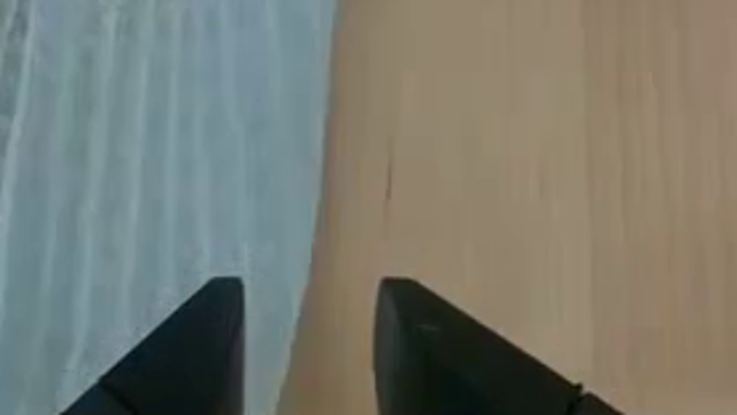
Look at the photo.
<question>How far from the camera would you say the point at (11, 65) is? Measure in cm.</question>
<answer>16.1 centimeters</answer>
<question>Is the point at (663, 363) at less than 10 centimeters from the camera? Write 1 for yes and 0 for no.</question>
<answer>0</answer>
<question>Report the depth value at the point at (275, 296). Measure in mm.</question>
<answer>156 millimeters</answer>
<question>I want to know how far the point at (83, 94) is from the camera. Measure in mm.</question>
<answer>161 millimeters</answer>
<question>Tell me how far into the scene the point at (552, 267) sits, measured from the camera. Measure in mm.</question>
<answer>167 millimeters</answer>
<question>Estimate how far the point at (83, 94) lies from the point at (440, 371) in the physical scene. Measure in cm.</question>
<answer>10.4 centimeters</answer>
